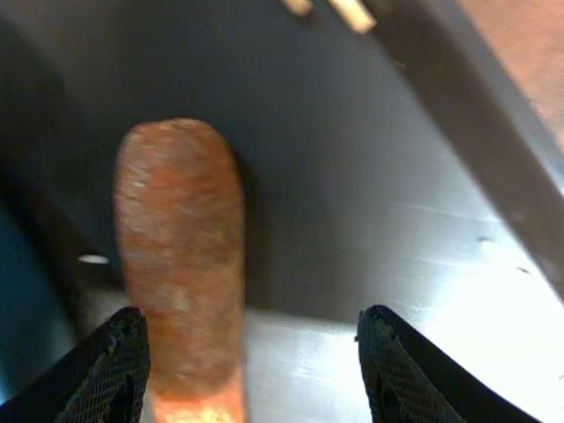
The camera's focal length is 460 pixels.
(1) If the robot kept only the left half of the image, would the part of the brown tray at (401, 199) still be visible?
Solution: no
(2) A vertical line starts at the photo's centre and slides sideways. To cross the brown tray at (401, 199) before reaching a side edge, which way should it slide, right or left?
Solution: right
